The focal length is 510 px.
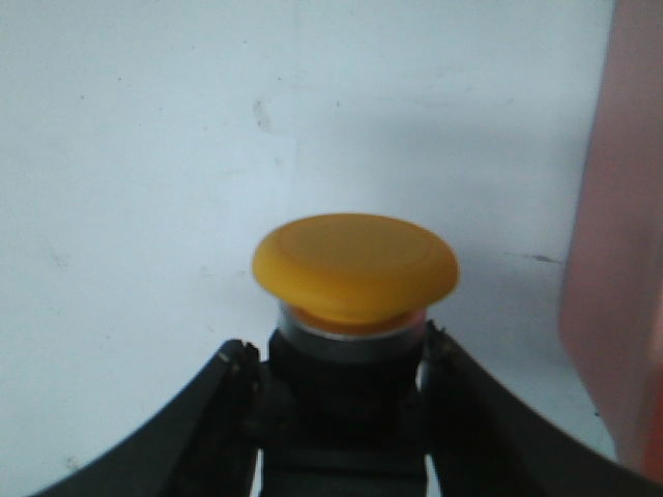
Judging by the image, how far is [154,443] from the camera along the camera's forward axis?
2.92 inches

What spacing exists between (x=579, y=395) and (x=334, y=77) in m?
0.19

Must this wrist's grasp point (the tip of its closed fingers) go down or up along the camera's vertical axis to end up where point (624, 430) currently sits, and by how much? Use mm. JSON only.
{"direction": "down", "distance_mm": 25}

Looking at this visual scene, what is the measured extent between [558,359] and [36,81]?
290 mm

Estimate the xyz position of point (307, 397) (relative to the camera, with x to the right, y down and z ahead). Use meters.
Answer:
(-0.004, 0.030, 0.097)

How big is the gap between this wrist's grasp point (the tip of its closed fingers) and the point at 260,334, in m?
0.15

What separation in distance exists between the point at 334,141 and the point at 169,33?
9.4 cm

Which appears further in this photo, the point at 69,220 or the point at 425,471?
the point at 69,220

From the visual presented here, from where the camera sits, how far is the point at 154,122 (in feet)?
0.83

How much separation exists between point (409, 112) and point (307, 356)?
16.8 cm

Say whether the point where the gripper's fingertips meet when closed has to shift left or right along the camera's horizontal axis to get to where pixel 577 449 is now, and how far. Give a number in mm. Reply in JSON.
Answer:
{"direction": "right", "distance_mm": 31}

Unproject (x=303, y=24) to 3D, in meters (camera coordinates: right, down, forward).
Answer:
(-0.012, -0.098, 0.237)

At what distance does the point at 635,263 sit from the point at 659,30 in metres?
0.07

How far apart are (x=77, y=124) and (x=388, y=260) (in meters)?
0.22

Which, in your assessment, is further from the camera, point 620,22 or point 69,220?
point 69,220

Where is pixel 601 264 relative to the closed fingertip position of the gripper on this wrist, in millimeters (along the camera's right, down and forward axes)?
(98, -22, 73)

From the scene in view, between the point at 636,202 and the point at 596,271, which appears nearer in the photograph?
the point at 636,202

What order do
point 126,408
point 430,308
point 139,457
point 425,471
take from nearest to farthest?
point 139,457
point 425,471
point 430,308
point 126,408

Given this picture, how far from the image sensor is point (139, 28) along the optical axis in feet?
0.81

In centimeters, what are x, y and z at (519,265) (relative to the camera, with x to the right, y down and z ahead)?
(8.9, 1.4, 23.9)

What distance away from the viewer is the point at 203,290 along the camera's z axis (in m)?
0.26

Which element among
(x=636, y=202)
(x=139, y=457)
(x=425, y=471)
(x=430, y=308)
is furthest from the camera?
(x=430, y=308)

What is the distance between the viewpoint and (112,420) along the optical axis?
0.28 m

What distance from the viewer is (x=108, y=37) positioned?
0.822 ft

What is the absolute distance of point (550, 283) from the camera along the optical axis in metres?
0.24

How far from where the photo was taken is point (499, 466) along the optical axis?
2.69 inches

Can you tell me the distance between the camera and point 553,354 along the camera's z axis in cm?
24.4
